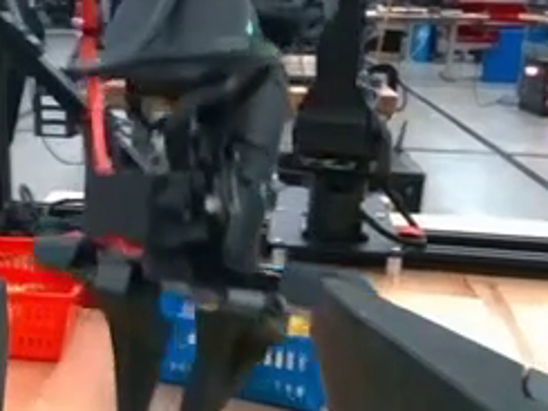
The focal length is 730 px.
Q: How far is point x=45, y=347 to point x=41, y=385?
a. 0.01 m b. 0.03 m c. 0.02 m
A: b
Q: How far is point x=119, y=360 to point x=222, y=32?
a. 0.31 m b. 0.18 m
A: b
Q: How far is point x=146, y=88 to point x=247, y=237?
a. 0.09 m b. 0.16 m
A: a
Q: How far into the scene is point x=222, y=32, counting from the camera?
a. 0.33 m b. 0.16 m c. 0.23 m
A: a
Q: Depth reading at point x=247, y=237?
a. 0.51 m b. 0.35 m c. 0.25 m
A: b
